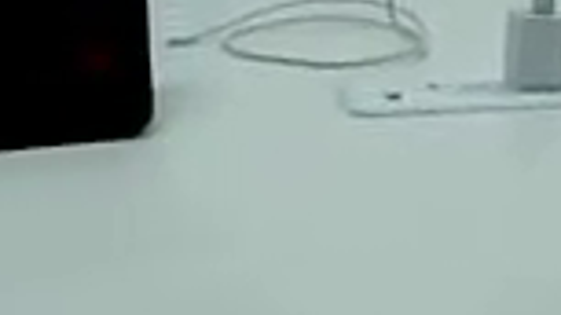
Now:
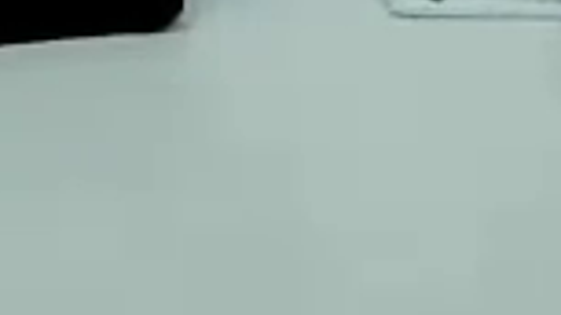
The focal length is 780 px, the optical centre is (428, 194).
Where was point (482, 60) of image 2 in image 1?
[440, 151]
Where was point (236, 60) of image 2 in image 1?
[205, 163]
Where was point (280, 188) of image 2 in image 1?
[250, 280]
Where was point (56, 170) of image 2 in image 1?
[35, 269]
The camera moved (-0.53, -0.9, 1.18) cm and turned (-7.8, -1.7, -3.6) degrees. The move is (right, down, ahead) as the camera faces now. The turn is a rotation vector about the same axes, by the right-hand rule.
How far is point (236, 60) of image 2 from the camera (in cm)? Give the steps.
Same point in image 1: (205, 163)
Lens distortion: too large to triangulate
Depth ≈ 36.3 cm
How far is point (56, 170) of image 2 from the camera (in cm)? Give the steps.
Same point in image 1: (35, 269)
Lens distortion: too large to triangulate
Depth ≈ 27.3 cm
